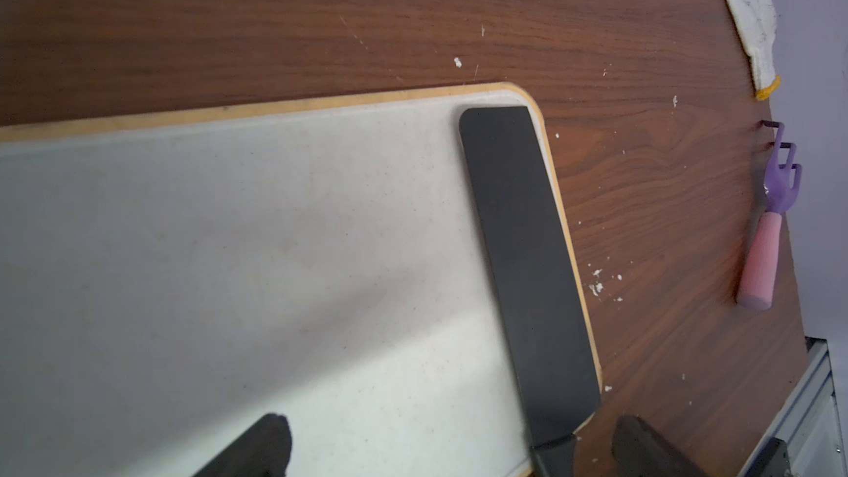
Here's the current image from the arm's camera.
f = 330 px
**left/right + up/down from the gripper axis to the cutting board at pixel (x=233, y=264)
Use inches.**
The gripper should go 3.2 in left and 0.8 in up.

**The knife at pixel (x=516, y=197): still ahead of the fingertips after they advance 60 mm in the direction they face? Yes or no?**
Yes.

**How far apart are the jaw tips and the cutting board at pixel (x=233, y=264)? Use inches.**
My estimate: 3.7 in.

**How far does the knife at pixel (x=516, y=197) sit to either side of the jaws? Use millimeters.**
It comes to 38 mm right.

